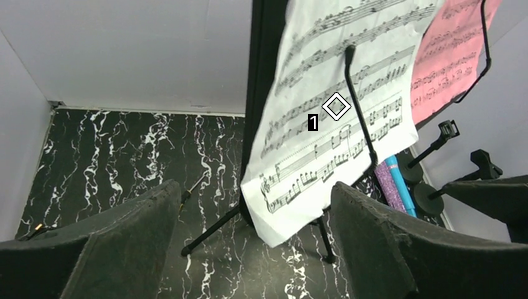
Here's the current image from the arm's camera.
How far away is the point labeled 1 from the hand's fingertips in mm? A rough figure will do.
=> approximately 99mm
